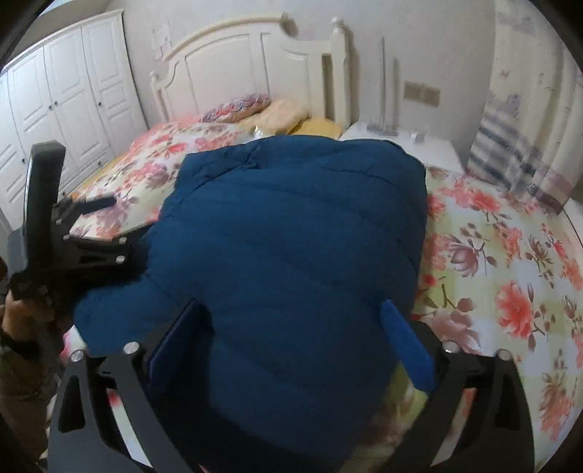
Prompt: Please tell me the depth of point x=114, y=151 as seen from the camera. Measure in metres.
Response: 1.506

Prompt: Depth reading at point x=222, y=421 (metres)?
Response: 0.069

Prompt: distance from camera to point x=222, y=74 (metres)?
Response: 1.070

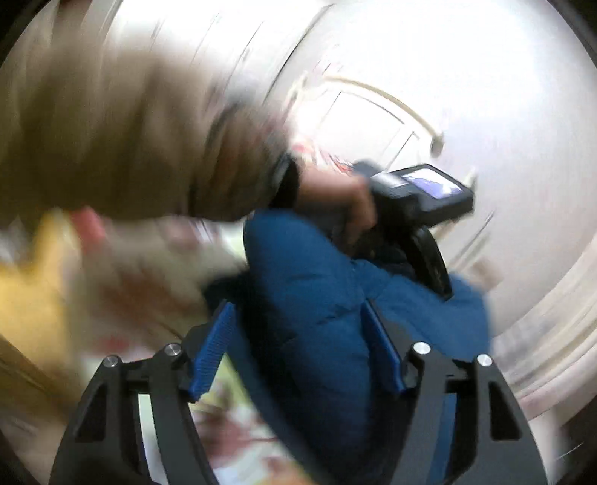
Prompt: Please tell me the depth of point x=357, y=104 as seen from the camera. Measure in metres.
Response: 1.302

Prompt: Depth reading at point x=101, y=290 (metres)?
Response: 0.126

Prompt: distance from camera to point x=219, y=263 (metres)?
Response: 0.224

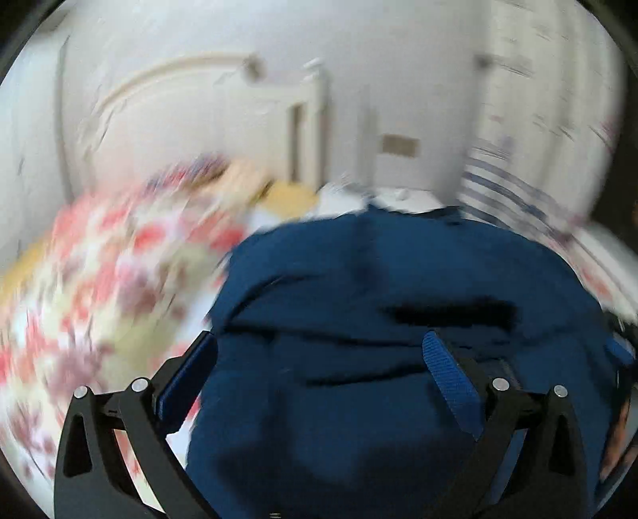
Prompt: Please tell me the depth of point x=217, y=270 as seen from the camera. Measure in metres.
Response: 0.292

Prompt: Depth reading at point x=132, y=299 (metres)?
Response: 0.198

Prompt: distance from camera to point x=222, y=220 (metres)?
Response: 0.358

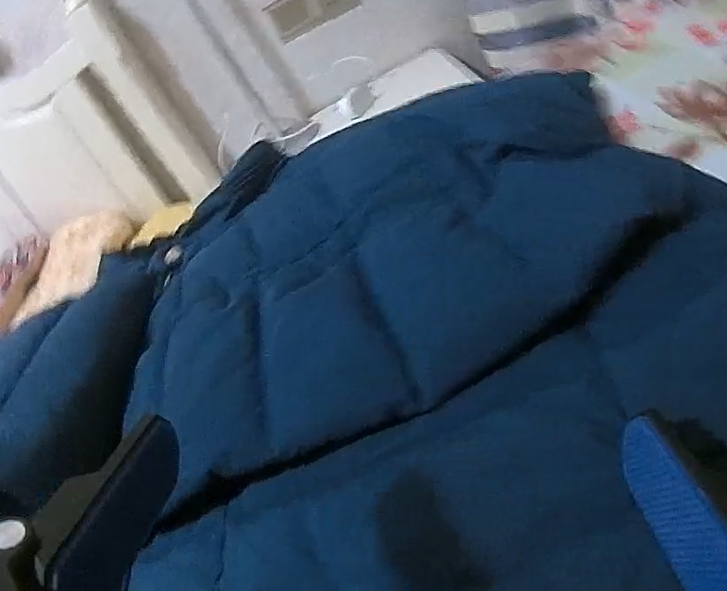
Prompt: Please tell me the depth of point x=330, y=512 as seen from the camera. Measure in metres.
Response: 0.159

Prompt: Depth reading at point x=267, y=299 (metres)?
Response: 0.245

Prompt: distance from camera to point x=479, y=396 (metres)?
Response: 0.159

